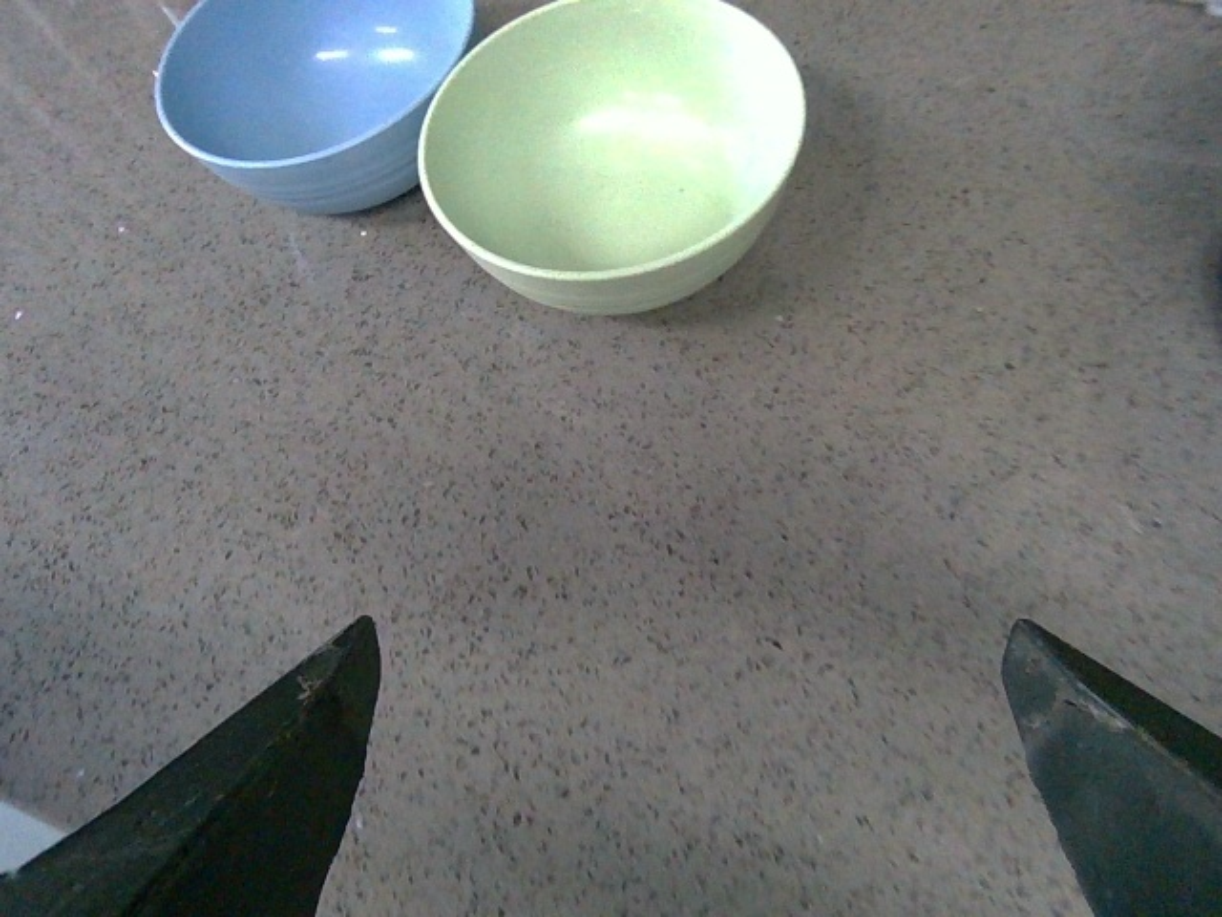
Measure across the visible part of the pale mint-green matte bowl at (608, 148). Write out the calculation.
Real span ~ 13.0 cm
Edges: (421, 157), (795, 157)
Span in pixels = 795 - 421 = 374 px
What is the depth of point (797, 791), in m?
0.221
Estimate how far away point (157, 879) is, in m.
0.058
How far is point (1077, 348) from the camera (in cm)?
26.1
